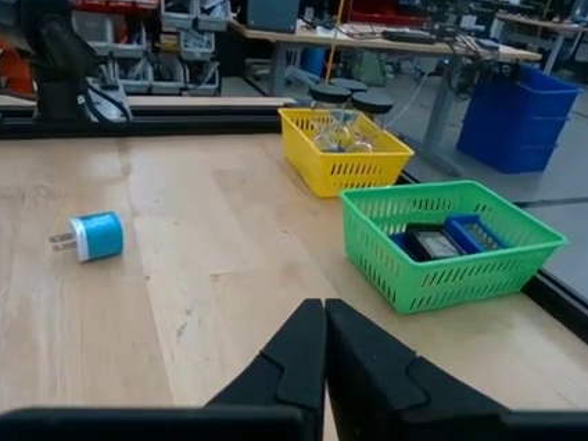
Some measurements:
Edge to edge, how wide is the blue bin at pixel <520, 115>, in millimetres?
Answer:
581
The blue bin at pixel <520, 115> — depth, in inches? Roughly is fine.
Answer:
104
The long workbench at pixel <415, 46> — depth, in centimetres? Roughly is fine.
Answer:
223
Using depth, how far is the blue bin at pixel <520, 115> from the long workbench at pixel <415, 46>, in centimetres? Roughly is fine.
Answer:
88
